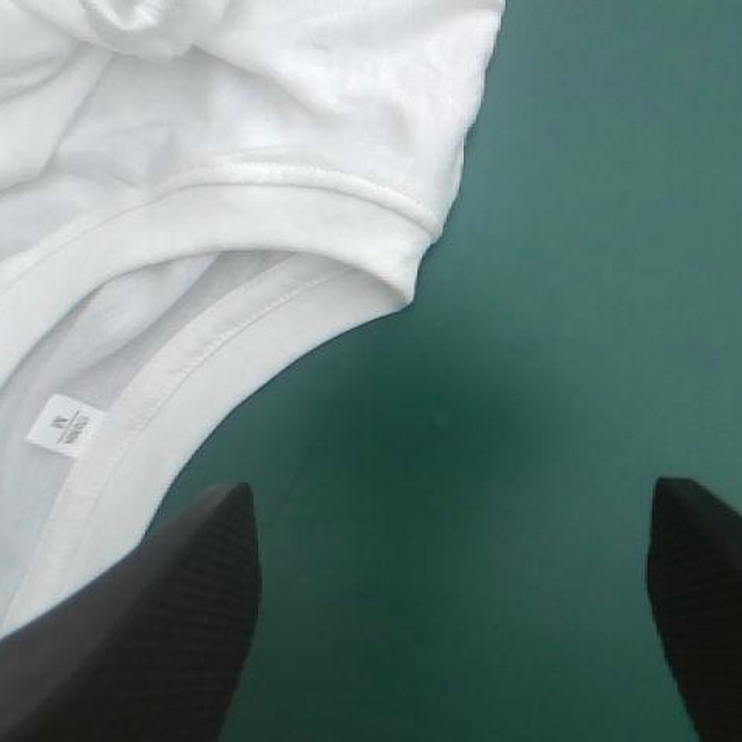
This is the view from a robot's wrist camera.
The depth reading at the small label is 8.8 in.
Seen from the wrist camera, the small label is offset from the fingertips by 4.3 in to the left.
